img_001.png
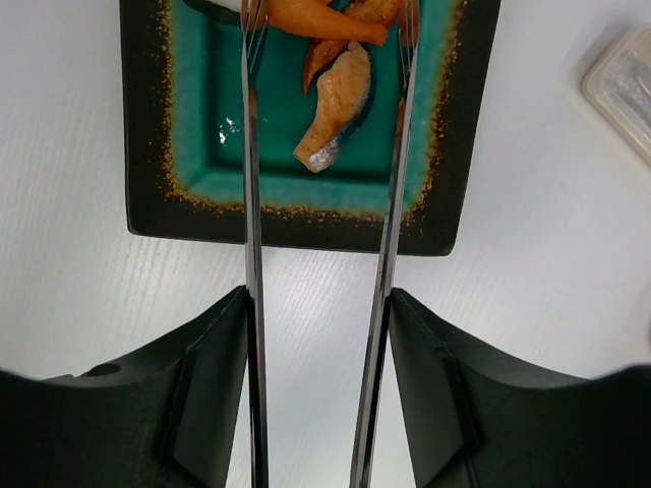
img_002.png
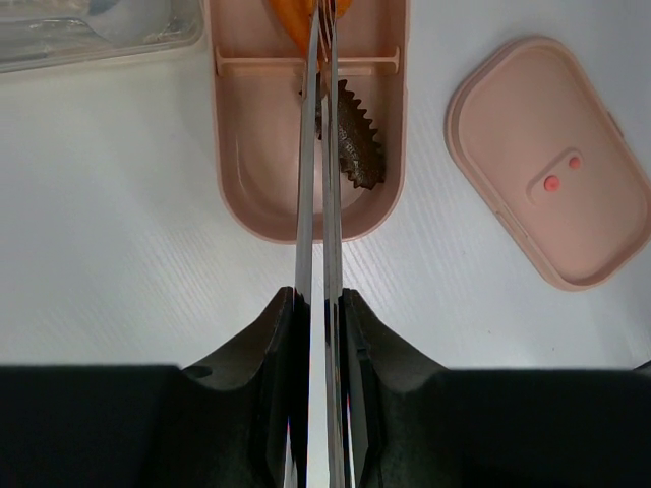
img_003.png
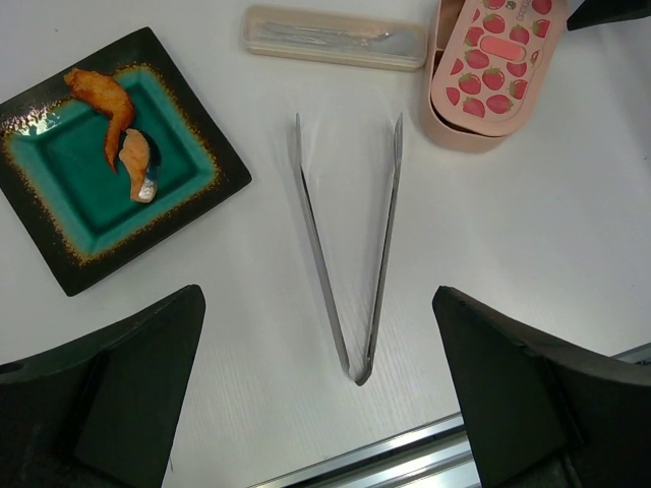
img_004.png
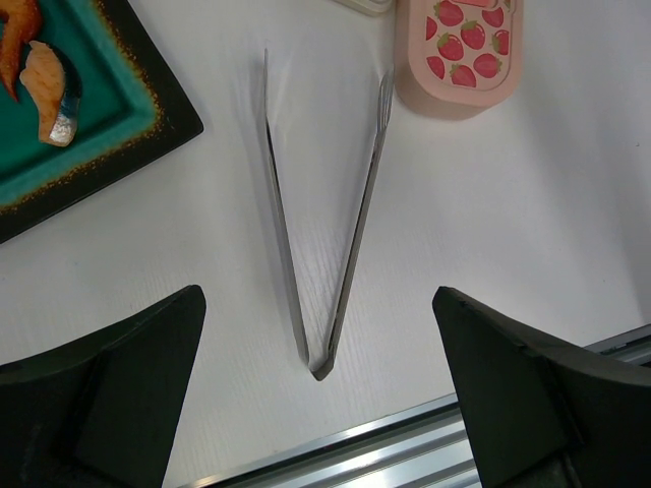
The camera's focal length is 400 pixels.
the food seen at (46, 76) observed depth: 11.5 in
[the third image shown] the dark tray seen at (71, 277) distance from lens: 14.5 in
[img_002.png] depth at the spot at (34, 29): 8.1 in
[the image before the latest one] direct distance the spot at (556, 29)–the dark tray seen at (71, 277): 21.1 in
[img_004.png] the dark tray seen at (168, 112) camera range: 12.2 in
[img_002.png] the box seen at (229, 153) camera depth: 9.3 in
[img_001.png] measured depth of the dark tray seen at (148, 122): 8.9 in
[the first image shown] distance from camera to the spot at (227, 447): 4.4 in
